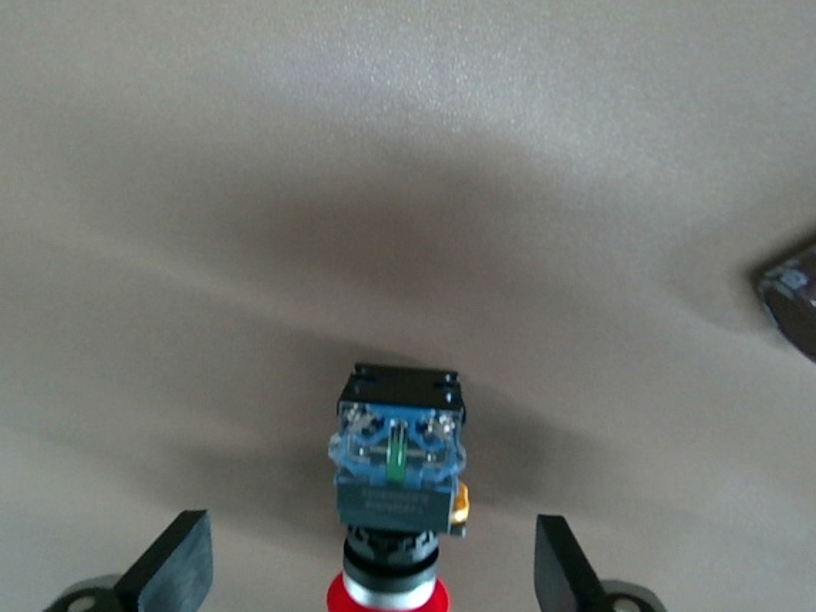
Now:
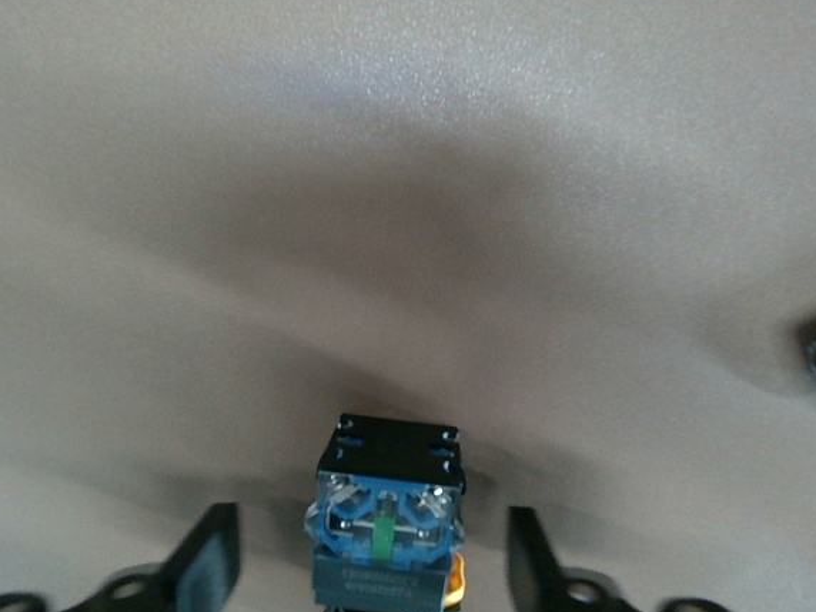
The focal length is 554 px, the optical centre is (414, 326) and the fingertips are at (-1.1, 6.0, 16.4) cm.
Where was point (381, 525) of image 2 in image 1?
[394, 450]
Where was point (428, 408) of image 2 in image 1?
[431, 364]
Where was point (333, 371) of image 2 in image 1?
[340, 348]
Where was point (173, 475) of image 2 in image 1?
[182, 446]
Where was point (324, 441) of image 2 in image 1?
[335, 396]
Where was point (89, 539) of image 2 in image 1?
[102, 505]
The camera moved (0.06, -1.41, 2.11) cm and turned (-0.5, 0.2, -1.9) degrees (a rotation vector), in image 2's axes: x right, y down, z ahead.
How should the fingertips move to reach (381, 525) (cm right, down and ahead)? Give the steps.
Same point in image 1: (394, 450)
Lens distortion: small
Without the rotation = (394, 450) rotated by (0.5, -0.2, 1.9) degrees = (388, 444)
Disparity in y = 444 - 525 = -81 px
Pixels from centre = 444 - 326 = 118 px
Depth = (focal length · move down - pixels from centre · move ahead) / disparity = (554 · (-1.41) - 118 · 2.11) / (-81) = (-781.14 - 248.98) / (-81) = -1030.12 / (-81) = 12.7 cm
Right of the camera = (x - centre x) · depth / focal length = (381 - 414) · 12.7 / 554 = -0.8 cm
Down from the camera = (y - centre y) · depth / focal length = (525 - 326) · 12.7 / 554 = 4.6 cm
From the fingertips = (right, down, depth) - fingertips = (-0.8, 4.6, 12.7) - (-1.1, 6.0, 16.4) = (0.3, -1.4, -3.7) cm
Is that point where the fingertips would close? maybe
